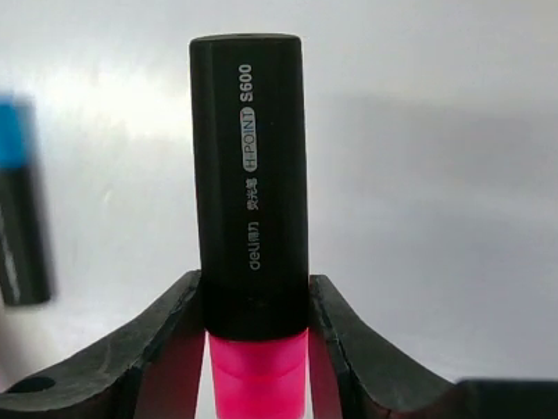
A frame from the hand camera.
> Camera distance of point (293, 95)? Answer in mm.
126 mm.
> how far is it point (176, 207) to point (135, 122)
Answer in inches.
1.8 in.
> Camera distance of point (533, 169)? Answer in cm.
24.8 cm.
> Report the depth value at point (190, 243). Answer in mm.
268 mm.
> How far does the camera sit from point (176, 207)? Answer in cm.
26.7 cm.
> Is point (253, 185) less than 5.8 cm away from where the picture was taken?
No.
